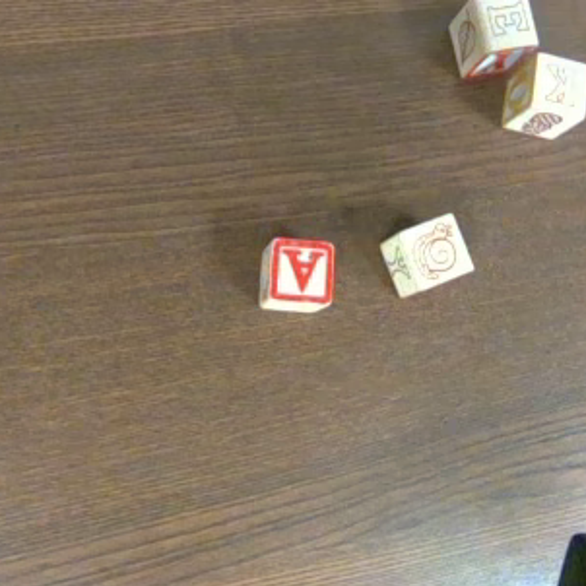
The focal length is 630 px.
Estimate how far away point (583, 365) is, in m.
0.347
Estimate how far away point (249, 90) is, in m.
0.328
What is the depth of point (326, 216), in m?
0.330
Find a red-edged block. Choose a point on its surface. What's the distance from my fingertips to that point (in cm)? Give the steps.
Where the fingertips would meet: at (250, 573), depth ≈ 9.5 cm
Red-edged block: at (299, 260), depth ≈ 29.4 cm
Ahead = object depth − fingertip depth = 29.4 − 9.5 = 19.9 cm
Right of the fingertips ≈ 2.1 cm
Down from the fingertips ≈ -7.5 cm
Total distance = √(ahead² + right² + down²) = √(19.9² + 2.1² + (-7.5)²) = 21.4 cm
